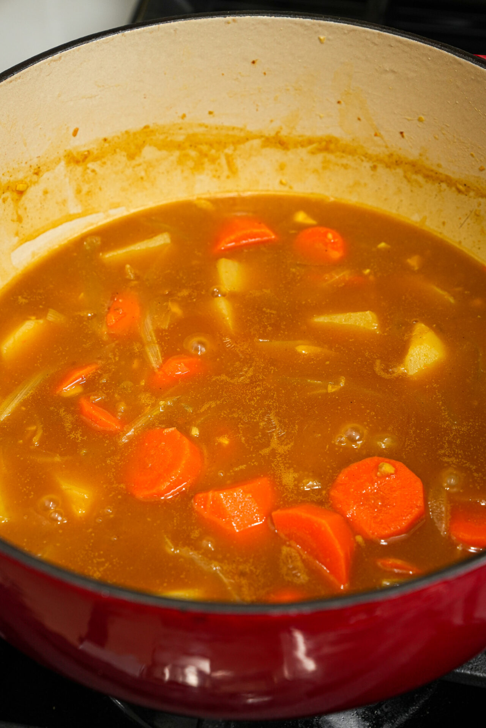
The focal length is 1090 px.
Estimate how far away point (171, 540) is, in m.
0.418
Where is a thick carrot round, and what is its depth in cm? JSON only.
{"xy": [378, 497], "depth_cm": 42.7}
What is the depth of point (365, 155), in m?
0.573
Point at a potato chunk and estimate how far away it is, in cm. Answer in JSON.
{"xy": [136, 248], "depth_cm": 54.3}
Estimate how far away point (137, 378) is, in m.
0.475
